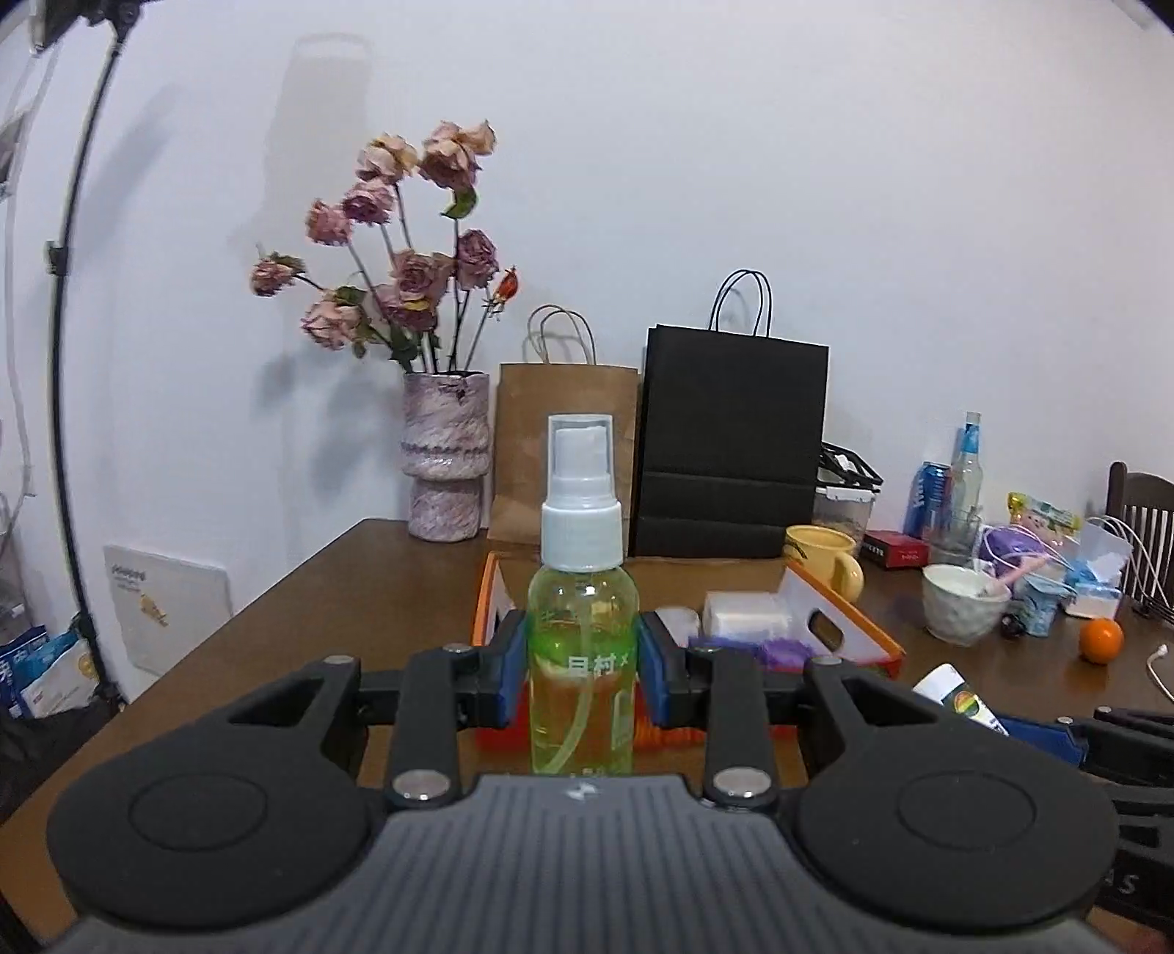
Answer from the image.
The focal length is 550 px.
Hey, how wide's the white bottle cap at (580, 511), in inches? Close to 0.7 inches.
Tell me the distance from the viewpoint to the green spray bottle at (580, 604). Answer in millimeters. It's 133 millimeters away.
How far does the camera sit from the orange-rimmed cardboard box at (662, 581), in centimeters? 56.0 centimeters, roughly.
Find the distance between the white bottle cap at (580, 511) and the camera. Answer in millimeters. 134 millimeters or so.
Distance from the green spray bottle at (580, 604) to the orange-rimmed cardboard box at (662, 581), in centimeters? Best guess: 43.9 centimeters.
